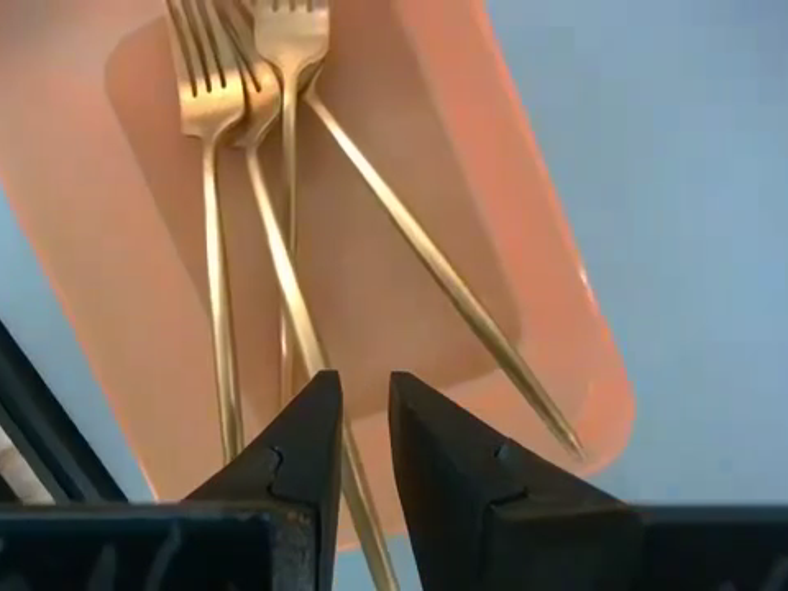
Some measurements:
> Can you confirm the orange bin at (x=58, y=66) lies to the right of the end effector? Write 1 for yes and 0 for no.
0
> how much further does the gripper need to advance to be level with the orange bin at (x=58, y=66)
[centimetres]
About 11.4 centimetres.
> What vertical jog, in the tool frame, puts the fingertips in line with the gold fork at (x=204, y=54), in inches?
2.8 inches up.
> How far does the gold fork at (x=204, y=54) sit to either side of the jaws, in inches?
1.8 inches left.
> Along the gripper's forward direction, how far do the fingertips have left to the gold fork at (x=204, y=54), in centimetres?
About 8.5 centimetres.
